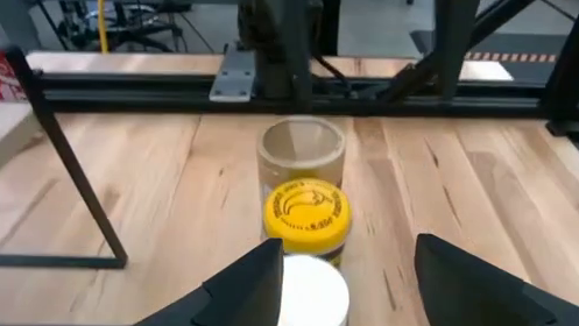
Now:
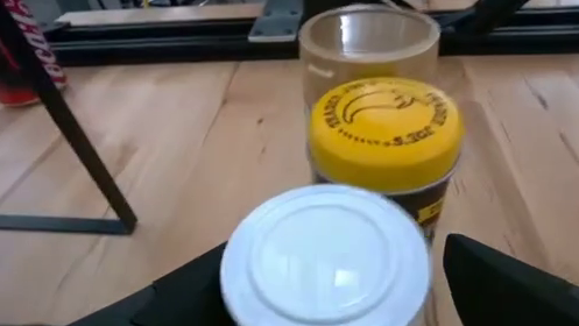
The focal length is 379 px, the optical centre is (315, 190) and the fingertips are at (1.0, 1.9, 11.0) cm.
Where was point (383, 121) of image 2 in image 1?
[306, 214]
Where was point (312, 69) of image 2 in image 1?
[264, 167]
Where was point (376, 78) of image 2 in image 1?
[304, 179]
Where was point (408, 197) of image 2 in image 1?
[324, 255]
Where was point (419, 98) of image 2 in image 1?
[327, 196]
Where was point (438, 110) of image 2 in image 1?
[337, 206]
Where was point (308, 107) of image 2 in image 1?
[263, 196]
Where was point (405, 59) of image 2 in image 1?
[322, 166]
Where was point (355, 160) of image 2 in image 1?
[291, 238]
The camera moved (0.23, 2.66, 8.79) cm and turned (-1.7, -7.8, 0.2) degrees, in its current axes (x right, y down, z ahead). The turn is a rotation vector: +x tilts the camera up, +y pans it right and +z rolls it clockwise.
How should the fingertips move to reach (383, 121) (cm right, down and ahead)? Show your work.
Same point in image 1: (306, 214)
Lens distortion: small
Corrected for the turn = (306, 214) rotated by (1.7, 7.8, -0.2) degrees = (358, 203)
Shift in y = 203 - 121 = 82 px
Pixels from centre = 203 - 190 = 13 px
Depth = (focal length · move down - pixels from centre · move ahead) / shift = (379 · 2.66 - 13 · 8.79) / 82 = (1008.14 - 114.27) / 82 = 893.87 / 82 = 10.9 cm
Right of the camera = (x - centre x) · depth / focal length = (383 - 315) · 10.9 / 379 = 2.0 cm
Down from the camera = (y - centre y) · depth / focal length = (121 - 190) · 10.9 / 379 = -2.0 cm
From the fingertips = (right, down, depth) - fingertips = (2.0, -2.0, 10.9) - (1.0, 1.9, 11.0) = (1.0, -3.9, -0.1) cm
Is that point where the fingertips would close? no
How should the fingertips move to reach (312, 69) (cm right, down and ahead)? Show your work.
Same point in image 1: (264, 167)
Lens distortion: small
Corrected for the turn = (264, 167) rotated by (1.7, 7.8, -0.2) degrees = (316, 156)
Shift in y = 156 - 69 = 87 px
Pixels from centre = 156 - 190 = -34 px
Depth = (focal length · move down - pixels from centre · move ahead) / shift = (379 · 2.66 - (-34) · 8.79) / 87 = (1008.14 - (-298.86)) / 87 = 1307 / 87 = 15.0 cm
Right of the camera = (x - centre x) · depth / focal length = (312 - 315) · 15.0 / 379 = -0.1 cm
Down from the camera = (y - centre y) · depth / focal length = (69 - 190) · 15.0 / 379 = -4.8 cm
From the fingertips = (right, down, depth) - fingertips = (-0.1, -4.8, 15.0) - (1.0, 1.9, 11.0) = (-1.1, -6.7, 4.0) cm
Is that point where the fingertips would close? no
